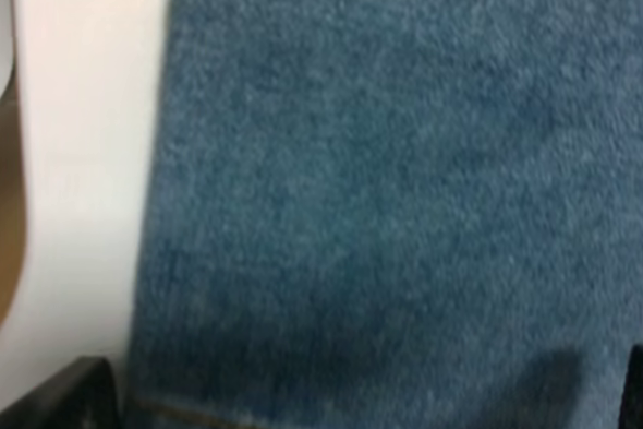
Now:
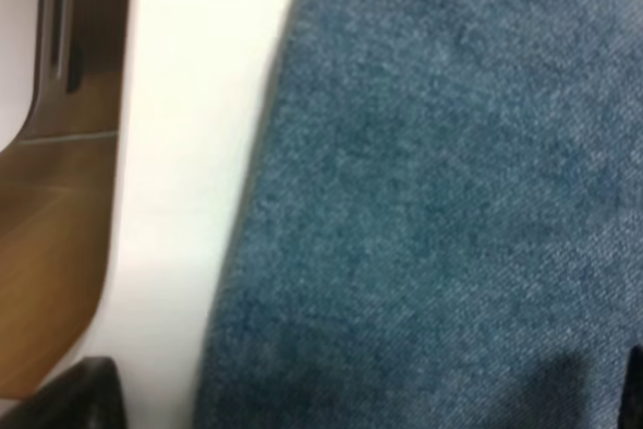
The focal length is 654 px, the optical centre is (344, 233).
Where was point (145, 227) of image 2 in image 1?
[50, 180]
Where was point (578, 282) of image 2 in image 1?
[516, 208]
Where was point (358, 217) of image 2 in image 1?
[275, 156]
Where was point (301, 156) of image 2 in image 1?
[206, 94]
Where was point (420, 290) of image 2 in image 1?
[353, 229]
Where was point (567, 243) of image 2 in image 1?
[502, 169]
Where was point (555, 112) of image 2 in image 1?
[476, 28]
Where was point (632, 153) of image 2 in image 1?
[563, 67]
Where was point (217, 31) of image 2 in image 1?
out of view
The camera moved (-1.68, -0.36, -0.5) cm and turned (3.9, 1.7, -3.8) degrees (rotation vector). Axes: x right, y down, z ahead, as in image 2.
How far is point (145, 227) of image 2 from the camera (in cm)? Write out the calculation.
Match in image 1: (50, 180)
Lens distortion: small
With the camera's turn undone = (50, 180) rotated by (-3.9, -1.7, 3.8) degrees = (30, 204)
Parallax in x = 30 - 145 = -115 px
Pixels from centre = 30 - 344 = -314 px
Depth = (focal length * move right - pixels from centre * move ahead) / parallax = (654 * (-1.68) - (-314) * (-0.5)) / (-115) = (-1098.72 - 157) / (-115) = -1255.72 / (-115) = 10.9 cm
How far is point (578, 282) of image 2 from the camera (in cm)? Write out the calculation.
Match in image 1: (516, 208)
Lens distortion: small
With the camera's turn undone = (516, 208) rotated by (-3.9, -1.7, 3.8) degrees = (495, 263)
Parallax in x = 495 - 578 = -83 px
Pixels from centre = 495 - 344 = 151 px
Depth = (focal length * move right - pixels from centre * move ahead) / parallax = (654 * (-1.68) - 151 * (-0.5)) / (-83) = (-1098.72 - (-75.5)) / (-83) = -1023.22 / (-83) = 12.3 cm
